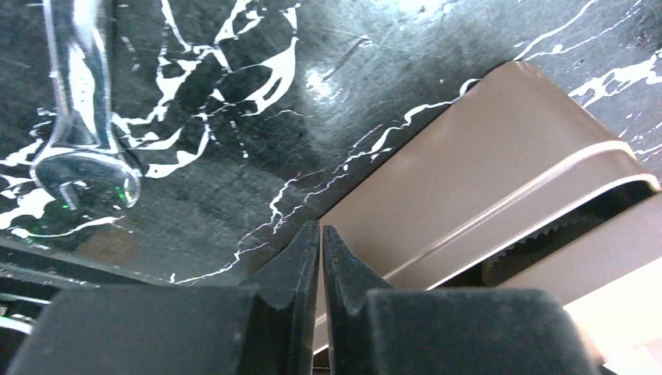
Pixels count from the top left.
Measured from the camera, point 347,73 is twelve centimetres away.
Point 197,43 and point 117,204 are eight centimetres apart.
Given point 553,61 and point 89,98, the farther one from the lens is point 553,61.
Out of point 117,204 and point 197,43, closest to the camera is point 197,43.
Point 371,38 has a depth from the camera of eleven centimetres.
